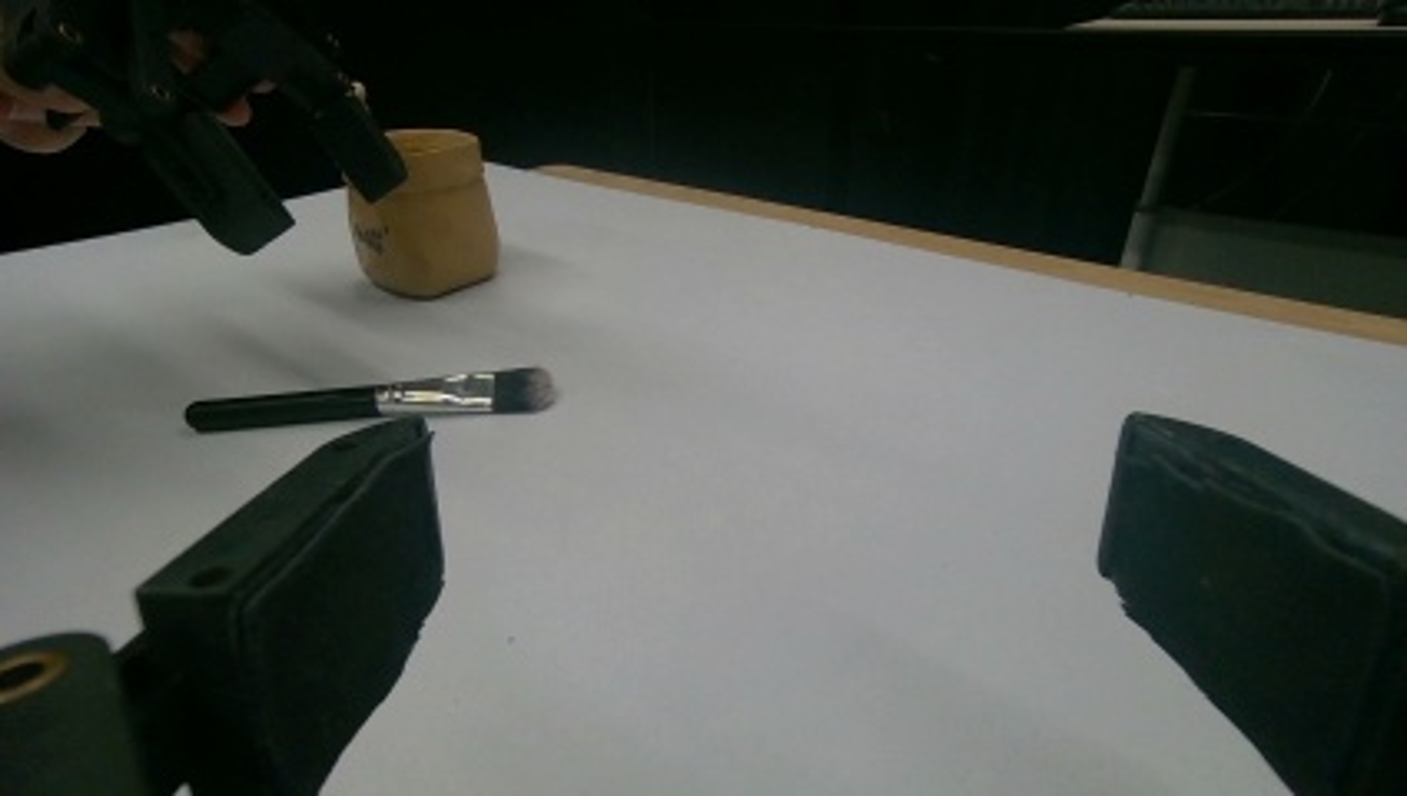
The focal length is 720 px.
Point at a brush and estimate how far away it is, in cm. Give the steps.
Location: (370, 399)
Opposite edges: (186, 410), (554, 389)
Size in pixels = sqrt((554 - 186)^2 + (410 - 389)^2) = 369 px
Physical size ≈ 14.0 cm
Depth = focal length * physical size / size in pixels = 720 * 14.0 / 369 = 27.3 cm
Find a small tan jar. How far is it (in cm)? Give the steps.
Location: (423, 210)
Opposite edges: (402, 132), (438, 294)
Size in pixels = sqrt((438 - 402)^2 + (294 - 132)^2) = 166 px
Physical size ≈ 9.5 cm
Depth = focal length * physical size / size in pixels = 720 * 9.5 / 166 = 41.2 cm
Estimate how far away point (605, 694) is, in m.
0.173
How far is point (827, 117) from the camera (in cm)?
142.5
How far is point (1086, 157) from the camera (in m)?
1.492
